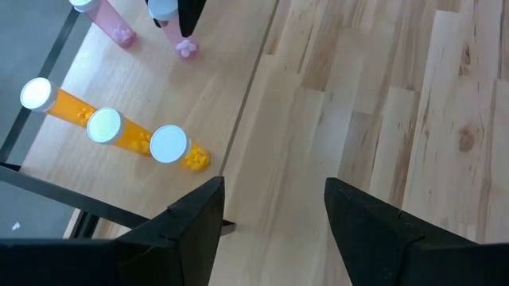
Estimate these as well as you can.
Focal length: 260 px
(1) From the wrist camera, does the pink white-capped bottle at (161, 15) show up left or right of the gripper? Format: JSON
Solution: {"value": "left"}
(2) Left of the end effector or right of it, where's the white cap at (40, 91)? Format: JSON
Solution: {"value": "left"}
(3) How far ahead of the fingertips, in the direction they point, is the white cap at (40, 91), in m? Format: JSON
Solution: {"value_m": 0.102}
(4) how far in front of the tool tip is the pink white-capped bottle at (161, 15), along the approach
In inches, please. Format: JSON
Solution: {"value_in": 5.1}
